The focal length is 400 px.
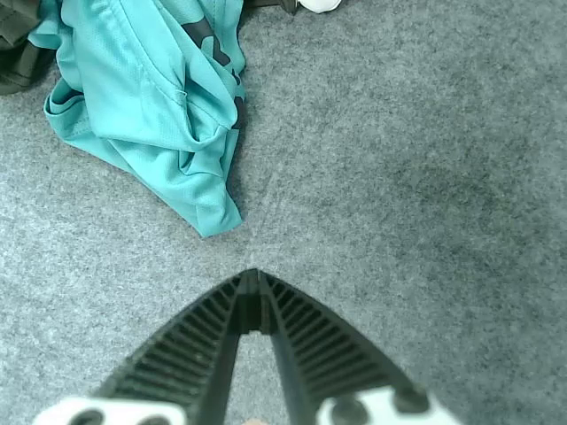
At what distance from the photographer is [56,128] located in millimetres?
256

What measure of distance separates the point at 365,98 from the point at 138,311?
0.21 m

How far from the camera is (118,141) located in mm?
248

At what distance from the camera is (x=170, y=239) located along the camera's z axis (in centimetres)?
27.3

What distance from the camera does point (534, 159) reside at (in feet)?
0.87

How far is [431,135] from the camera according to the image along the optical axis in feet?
0.87

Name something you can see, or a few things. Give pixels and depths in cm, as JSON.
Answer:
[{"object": "dark cloth", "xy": [13, 53], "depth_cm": 25.5}, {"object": "teal shirt", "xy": [151, 98], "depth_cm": 23.2}]

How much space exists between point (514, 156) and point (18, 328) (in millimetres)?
356

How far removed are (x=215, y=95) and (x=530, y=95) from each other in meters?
0.20

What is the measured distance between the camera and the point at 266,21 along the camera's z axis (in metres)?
0.27

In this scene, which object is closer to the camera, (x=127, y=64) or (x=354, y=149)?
(x=127, y=64)

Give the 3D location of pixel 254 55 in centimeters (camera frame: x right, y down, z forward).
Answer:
(-1.8, -10.6, 27.0)

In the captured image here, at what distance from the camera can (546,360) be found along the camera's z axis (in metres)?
0.27

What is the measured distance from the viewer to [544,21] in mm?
263

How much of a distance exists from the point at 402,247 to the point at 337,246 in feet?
0.14

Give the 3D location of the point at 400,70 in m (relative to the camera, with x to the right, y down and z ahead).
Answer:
(0.079, -0.095, 0.267)

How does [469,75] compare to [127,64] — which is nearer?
[127,64]
